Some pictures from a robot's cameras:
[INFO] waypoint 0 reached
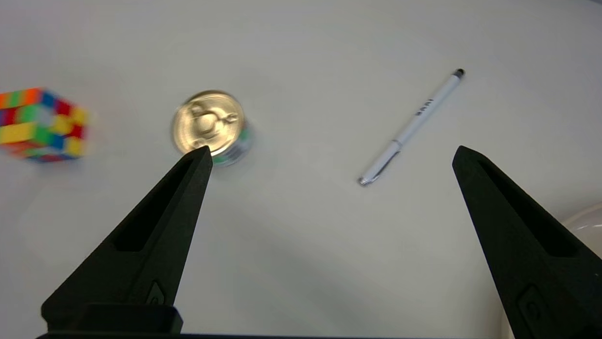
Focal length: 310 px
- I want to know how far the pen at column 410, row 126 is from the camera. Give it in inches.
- 12.3 inches
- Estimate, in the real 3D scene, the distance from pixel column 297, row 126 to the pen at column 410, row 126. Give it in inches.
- 4.6 inches
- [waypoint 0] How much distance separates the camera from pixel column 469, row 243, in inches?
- 10.6 inches
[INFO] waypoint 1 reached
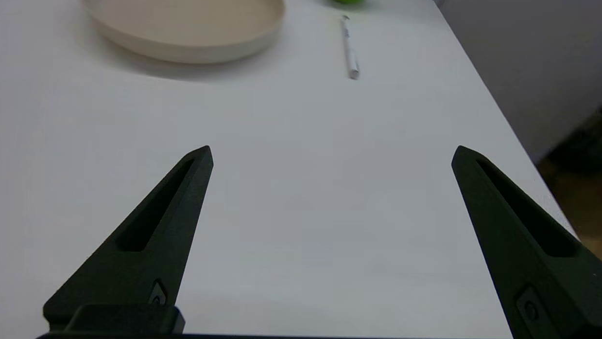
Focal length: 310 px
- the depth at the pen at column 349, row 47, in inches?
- 15.0 inches
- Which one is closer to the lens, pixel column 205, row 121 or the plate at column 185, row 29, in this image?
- pixel column 205, row 121
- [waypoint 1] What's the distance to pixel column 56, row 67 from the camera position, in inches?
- 10.8 inches
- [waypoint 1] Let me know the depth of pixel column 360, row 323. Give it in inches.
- 7.2 inches
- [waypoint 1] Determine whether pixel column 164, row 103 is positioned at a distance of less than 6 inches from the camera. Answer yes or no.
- no
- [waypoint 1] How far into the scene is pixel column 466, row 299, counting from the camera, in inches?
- 8.0 inches
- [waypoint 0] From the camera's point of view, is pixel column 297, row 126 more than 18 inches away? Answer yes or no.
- no
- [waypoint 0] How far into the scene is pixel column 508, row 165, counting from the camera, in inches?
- 11.2 inches
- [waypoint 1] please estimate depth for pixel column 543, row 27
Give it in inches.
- 21.5 inches
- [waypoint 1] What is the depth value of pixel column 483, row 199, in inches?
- 4.1 inches
